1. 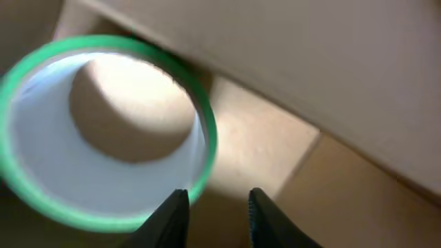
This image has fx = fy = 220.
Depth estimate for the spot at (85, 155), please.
137 mm
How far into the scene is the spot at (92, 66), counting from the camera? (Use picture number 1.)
129 mm
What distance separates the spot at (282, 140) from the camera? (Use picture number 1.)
171 mm
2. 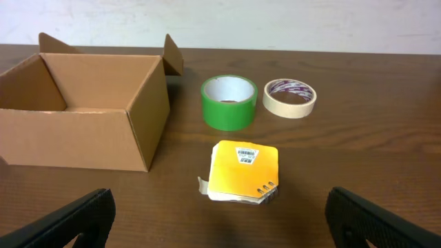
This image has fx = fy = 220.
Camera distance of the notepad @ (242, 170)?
271 mm
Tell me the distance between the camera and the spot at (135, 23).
572 mm
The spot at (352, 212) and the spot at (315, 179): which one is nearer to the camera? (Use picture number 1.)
the spot at (352, 212)
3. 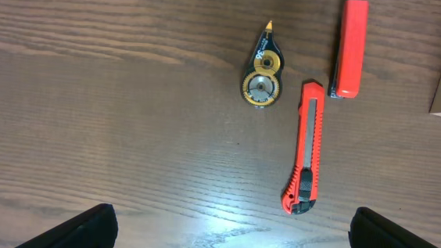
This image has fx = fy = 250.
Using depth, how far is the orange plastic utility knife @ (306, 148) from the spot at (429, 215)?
158 mm
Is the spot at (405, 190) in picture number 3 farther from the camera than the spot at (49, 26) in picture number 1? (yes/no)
yes
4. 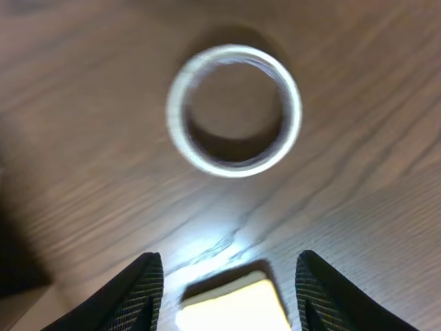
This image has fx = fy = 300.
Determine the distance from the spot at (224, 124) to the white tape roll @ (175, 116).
39 mm
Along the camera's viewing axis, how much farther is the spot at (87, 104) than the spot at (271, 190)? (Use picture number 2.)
134 mm
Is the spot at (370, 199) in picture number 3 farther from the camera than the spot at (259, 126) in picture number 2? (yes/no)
no
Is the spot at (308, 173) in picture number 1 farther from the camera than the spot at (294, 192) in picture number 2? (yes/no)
no
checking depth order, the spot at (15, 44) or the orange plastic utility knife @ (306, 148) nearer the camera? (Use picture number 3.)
the orange plastic utility knife @ (306, 148)
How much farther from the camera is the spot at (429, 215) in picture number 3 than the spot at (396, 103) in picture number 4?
43 mm
